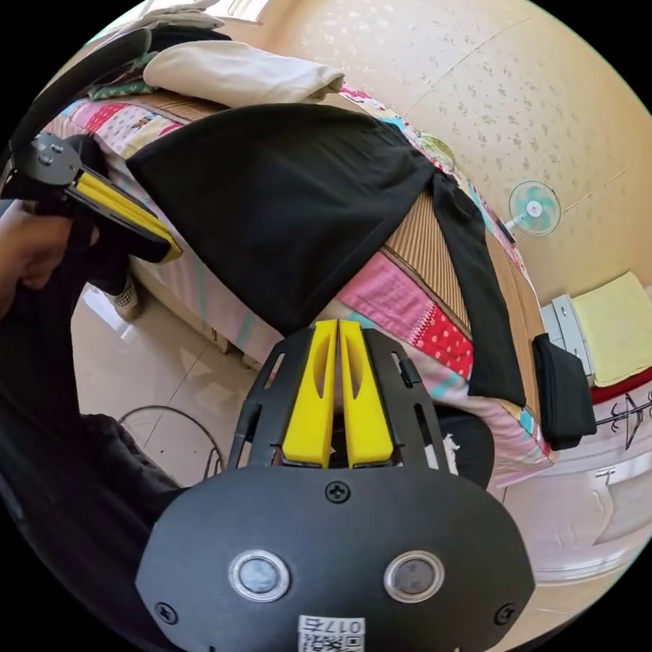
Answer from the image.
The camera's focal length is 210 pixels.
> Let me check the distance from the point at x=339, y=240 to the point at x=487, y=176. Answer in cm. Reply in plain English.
Straight-line distance, the point at x=339, y=240 to the point at x=487, y=176: 168.3 centimetres.
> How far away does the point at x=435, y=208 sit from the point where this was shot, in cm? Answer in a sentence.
From the lens, the point at x=435, y=208 is about 40.3 centimetres away.
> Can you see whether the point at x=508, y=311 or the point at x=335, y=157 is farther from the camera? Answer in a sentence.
Given the point at x=508, y=311 and the point at x=335, y=157, the farther one from the lens is the point at x=508, y=311.
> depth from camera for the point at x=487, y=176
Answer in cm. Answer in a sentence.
The distance from the camera to the point at x=487, y=176 is 100.2 centimetres.
